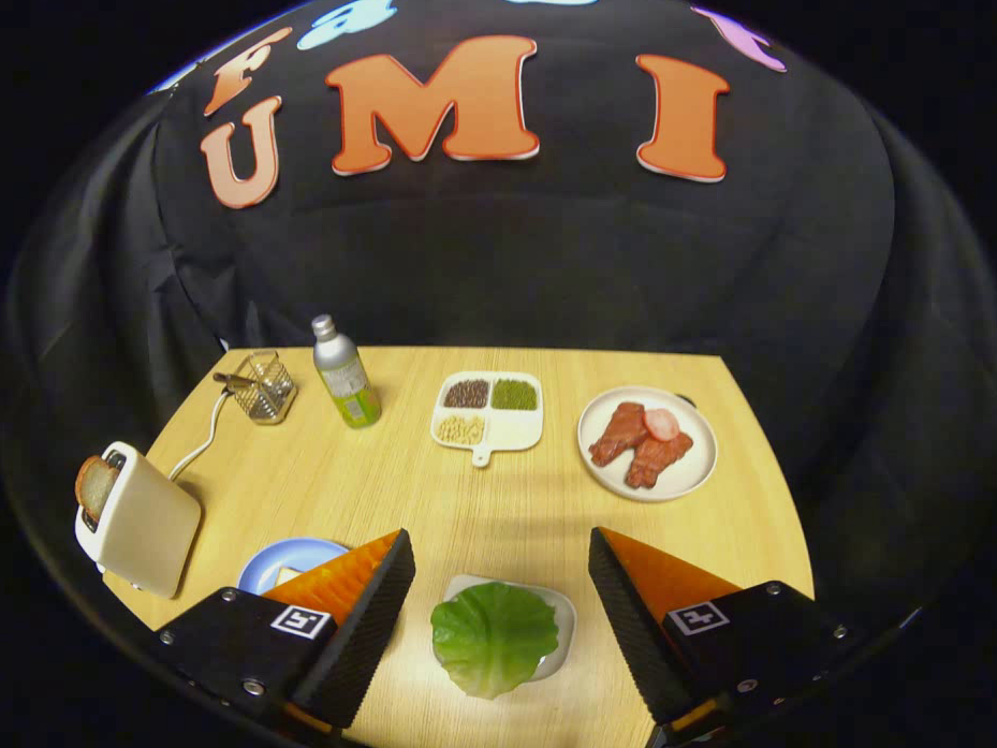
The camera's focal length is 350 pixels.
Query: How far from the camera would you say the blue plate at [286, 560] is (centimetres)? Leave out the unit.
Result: 31.4
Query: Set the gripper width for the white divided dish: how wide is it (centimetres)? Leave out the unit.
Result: 16.2
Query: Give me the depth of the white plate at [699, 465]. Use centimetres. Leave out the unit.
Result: 40.9
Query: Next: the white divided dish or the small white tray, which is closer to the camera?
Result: small white tray
